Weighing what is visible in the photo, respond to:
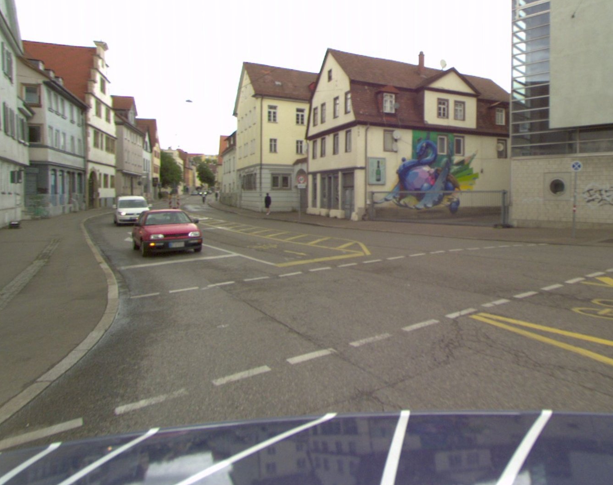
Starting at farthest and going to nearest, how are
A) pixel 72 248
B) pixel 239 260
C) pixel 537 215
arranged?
pixel 537 215 → pixel 72 248 → pixel 239 260

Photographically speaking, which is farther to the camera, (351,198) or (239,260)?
(351,198)

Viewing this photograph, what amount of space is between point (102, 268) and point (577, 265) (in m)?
12.0

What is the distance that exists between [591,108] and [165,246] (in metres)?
17.5

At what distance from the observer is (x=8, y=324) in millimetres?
7401

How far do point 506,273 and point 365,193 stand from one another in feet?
67.4

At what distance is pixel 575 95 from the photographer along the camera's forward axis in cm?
1612

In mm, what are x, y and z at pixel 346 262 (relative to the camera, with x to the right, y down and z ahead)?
(1142, 515, 11254)

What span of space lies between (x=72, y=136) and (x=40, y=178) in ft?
24.1

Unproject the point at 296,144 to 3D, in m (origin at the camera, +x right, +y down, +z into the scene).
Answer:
(-0.62, -9.49, 41.20)

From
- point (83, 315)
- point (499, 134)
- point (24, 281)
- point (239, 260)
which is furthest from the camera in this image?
point (499, 134)

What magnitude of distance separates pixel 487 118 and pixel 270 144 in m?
20.1

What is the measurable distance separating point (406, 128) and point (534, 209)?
11.2 m

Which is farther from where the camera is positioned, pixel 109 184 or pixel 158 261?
pixel 109 184

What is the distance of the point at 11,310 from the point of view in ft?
27.2

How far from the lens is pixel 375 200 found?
28.5 meters

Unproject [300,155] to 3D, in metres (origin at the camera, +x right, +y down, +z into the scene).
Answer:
(-0.22, -8.48, 41.46)

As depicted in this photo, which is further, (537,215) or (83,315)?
(537,215)

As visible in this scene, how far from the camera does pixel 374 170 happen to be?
28178mm

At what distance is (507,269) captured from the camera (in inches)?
338

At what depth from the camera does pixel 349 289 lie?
314 inches

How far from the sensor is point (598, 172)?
16599 millimetres

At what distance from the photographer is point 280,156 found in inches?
1613
